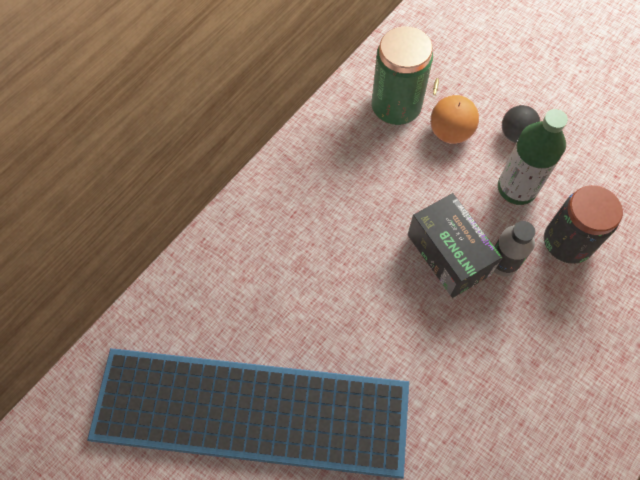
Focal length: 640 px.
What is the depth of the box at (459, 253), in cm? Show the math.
Physical size: about 13.4 cm
Opposite edges: (427, 207), (479, 281)
Apparent size = sqrt((479 - 427)^2 + (281 - 207)^2) = 90 px
Distance from the camera = focal length * physical size / apparent size = 640 * 13.4 / 90 = 95.3 cm
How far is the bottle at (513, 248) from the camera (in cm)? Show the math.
Physical size: about 4.6 cm
Opposite edges: (499, 238), (526, 257)
Apparent size = sqrt((526 - 499)^2 + (257 - 238)^2) = 33 px
Distance from the camera = focal length * physical size / apparent size = 640 * 4.6 / 33 = 89.2 cm
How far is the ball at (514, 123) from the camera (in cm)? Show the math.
Physical size: about 5.8 cm
Opposite edges: (504, 133), (532, 108)
Apparent size = sqrt((532 - 504)^2 + (133 - 108)^2) = 38 px
Distance from the camera = focal length * physical size / apparent size = 640 * 5.8 / 38 = 97.7 cm
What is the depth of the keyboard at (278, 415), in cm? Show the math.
Physical size: about 43.2 cm
Opposite edges: (98, 395), (406, 430)
Apparent size = sqrt((406 - 98)^2 + (430 - 395)^2) = 310 px
Distance from the camera = focal length * physical size / apparent size = 640 * 43.2 / 310 = 89.2 cm
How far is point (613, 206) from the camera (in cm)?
90.0
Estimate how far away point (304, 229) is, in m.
1.021
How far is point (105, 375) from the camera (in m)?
0.916
